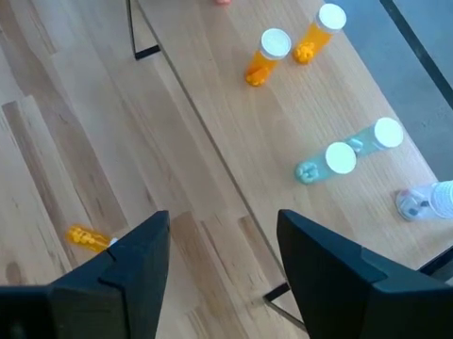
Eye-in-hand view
- Which way, and how far, should the hand shift sideways to be centered on the white cap at (341, 158)?
A) 10 centimetres to the left
B) 10 centimetres to the right
- B
- In the approach direction, what's the distance between the fingertips and the white cap at (341, 158)?
A) 13 centimetres
B) 26 centimetres
- A
